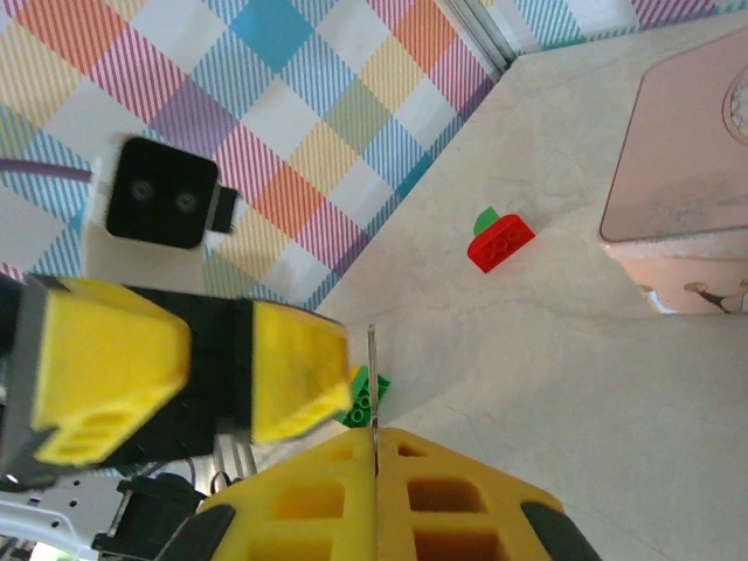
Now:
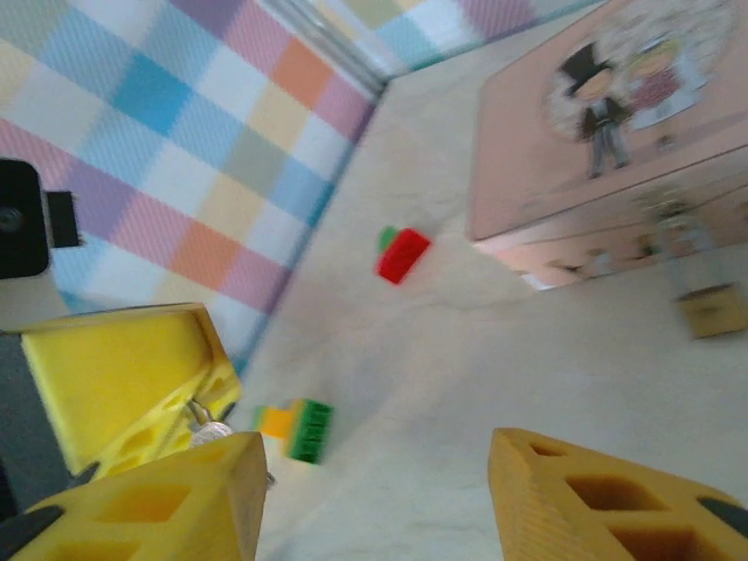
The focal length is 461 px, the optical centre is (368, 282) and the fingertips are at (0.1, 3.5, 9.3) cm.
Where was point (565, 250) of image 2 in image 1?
[718, 274]
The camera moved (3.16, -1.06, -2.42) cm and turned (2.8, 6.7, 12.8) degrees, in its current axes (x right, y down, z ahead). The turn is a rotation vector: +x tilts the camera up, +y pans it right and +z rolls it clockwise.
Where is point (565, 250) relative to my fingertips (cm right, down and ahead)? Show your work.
Match in image 1: (718, 274)
Lens distortion: small
With the camera's turn undone = (718, 274) rotated by (-2.8, -6.7, -12.8) degrees = (632, 230)
Disparity in x = 632 - 565 = 67 px
Pixels from centre = 632 - 368 = 264 px
Depth = (focal length · move right - pixels from centre · move ahead) / disparity = (461 · 3.16 - 264 · (-2.42)) / 67 = (1456.76 - (-638.88)) / 67 = 2095.64 / 67 = 31.3 cm
Right of the camera = (x - centre x) · depth / focal length = (565 - 368) · 31.3 / 461 = 13.4 cm
Down from the camera = (y - centre y) · depth / focal length = (250 - 282) · 31.3 / 461 = -2.2 cm
Offset = (right, down, depth) - fingertips = (13.4, -2.2, 31.3) - (0.1, 3.5, 9.3) = (13.3, -5.7, 22.0) cm
Would the fingertips close on that exact spot? no
